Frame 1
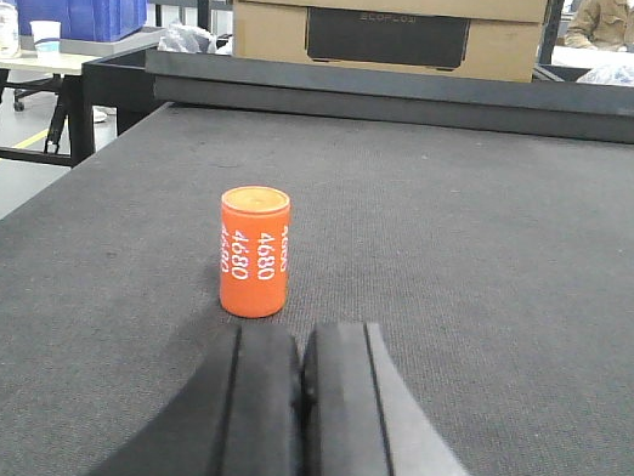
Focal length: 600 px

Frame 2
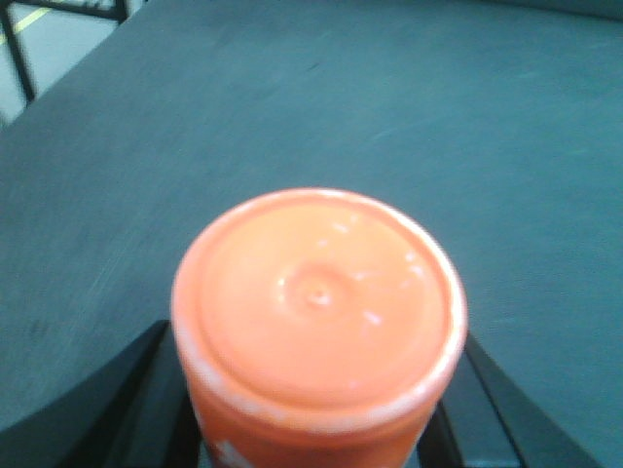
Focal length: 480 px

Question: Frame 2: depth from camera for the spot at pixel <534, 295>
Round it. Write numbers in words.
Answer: twenty-eight centimetres

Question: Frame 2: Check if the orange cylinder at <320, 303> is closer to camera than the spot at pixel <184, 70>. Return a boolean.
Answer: true

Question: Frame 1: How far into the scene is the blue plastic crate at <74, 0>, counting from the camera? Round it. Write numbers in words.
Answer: one hundred thirty centimetres

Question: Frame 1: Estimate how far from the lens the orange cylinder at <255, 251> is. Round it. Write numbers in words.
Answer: thirty-eight centimetres

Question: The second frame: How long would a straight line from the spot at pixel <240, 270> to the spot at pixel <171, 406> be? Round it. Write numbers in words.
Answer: three centimetres

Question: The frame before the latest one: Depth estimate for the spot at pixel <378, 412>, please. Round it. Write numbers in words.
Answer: nine centimetres

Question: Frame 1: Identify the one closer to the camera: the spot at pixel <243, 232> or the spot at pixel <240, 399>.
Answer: the spot at pixel <240, 399>

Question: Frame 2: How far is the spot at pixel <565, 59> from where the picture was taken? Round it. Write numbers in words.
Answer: forty-eight centimetres

